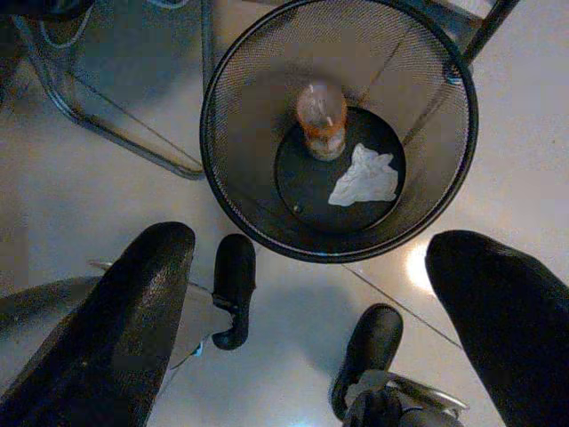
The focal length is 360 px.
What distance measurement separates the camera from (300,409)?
0.552 meters

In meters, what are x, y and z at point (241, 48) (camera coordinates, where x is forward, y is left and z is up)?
(0.348, 0.042, 0.155)

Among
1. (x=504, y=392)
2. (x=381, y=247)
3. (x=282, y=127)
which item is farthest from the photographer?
(x=282, y=127)

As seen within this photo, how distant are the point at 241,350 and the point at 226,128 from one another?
366 millimetres

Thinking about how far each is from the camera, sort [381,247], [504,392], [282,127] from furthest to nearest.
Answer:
[282,127] → [381,247] → [504,392]

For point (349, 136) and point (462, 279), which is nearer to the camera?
point (462, 279)

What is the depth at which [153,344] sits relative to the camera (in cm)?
7.5

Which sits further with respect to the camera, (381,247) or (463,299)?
(381,247)

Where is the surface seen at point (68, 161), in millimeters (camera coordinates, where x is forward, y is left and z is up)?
(642, 386, 86)

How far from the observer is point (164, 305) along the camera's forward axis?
79 millimetres

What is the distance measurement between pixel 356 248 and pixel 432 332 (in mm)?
271

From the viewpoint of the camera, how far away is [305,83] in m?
0.463

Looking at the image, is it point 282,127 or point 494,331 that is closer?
point 494,331

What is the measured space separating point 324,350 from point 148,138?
1.474 ft

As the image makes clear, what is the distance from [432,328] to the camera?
528 millimetres

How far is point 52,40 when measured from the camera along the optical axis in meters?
0.624

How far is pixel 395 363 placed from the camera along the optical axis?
1.754 feet

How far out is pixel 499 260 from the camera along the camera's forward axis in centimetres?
7.6

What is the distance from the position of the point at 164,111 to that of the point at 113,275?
0.581m

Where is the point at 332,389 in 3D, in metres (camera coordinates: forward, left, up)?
(0.549, -0.072, -0.275)

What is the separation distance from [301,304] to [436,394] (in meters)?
0.281

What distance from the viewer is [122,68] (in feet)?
2.035

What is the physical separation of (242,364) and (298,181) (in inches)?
11.97
